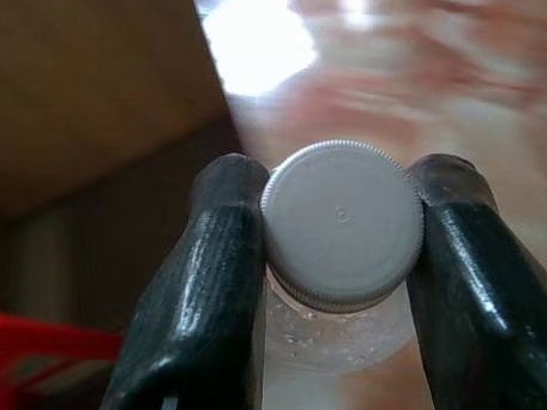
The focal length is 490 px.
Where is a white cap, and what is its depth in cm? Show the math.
Position in the image: (340, 203)
Edges: (333, 141), (354, 311)
Size in the image = sqrt((354 - 333)^2 + (311 - 141)^2) = 171 px
Real size: about 2.9 cm
Depth = focal length * real size / size in the image = 490 * 2.9 / 171 = 8.3 cm
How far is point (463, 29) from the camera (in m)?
0.291
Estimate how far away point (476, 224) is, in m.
0.073
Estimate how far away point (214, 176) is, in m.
0.091
